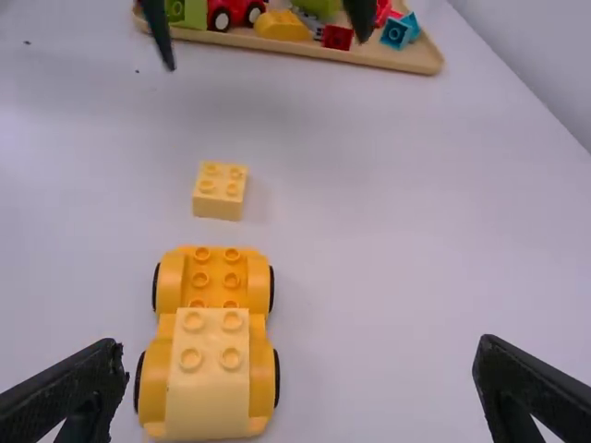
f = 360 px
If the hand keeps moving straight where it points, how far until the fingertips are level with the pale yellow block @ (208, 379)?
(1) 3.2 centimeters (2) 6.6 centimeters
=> (1) 3.2 centimeters
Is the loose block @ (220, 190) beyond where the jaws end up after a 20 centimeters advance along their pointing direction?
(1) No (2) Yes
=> (1) No
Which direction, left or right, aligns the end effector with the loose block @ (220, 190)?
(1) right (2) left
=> (2) left
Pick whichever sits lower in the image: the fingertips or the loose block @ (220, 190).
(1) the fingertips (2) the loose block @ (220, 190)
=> (1) the fingertips
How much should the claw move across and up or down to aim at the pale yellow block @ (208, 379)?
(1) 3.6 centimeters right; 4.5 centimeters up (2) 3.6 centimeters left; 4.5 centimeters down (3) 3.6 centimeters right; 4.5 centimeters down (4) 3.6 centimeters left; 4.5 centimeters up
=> (2) 3.6 centimeters left; 4.5 centimeters down
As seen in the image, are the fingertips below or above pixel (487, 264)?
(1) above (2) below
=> (2) below
